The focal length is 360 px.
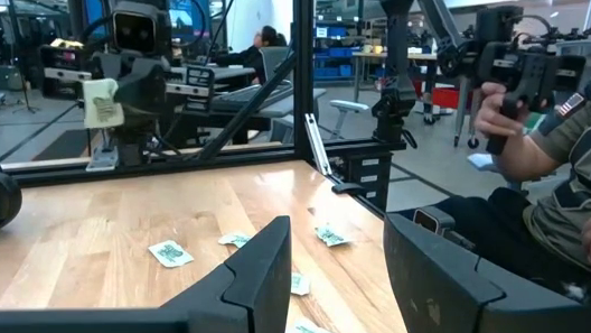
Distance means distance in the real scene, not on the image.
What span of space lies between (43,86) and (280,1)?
167.18 inches

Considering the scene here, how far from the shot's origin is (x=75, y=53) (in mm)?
391

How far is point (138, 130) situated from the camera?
2.380 ft

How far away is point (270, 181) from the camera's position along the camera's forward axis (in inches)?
27.67

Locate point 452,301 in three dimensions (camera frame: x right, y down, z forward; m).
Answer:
(0.029, 0.025, 0.066)

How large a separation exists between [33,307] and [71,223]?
0.629 feet

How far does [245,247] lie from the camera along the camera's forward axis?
8.3 centimetres

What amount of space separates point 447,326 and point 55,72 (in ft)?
1.49

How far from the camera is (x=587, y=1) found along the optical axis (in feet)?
13.76

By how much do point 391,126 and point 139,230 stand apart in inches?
24.43

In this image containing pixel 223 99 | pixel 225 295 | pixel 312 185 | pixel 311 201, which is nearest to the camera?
pixel 225 295

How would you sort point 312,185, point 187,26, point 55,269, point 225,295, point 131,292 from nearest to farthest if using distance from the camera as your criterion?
point 225,295, point 131,292, point 55,269, point 312,185, point 187,26

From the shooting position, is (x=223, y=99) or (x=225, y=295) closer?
(x=225, y=295)

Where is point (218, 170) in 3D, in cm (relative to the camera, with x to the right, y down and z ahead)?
(-15.8, 0.9, 75.1)

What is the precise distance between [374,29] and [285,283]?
5502mm

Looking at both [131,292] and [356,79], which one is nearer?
[131,292]

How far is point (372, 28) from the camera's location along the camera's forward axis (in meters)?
5.11

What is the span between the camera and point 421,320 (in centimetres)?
8.0

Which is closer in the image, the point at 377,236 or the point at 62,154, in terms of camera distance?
the point at 377,236

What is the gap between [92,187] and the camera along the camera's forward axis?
0.66 meters

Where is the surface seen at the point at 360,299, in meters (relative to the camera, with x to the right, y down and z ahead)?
(0.068, 0.138, 0.374)

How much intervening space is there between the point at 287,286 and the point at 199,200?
0.55 meters

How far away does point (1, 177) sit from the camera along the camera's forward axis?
0.47 meters
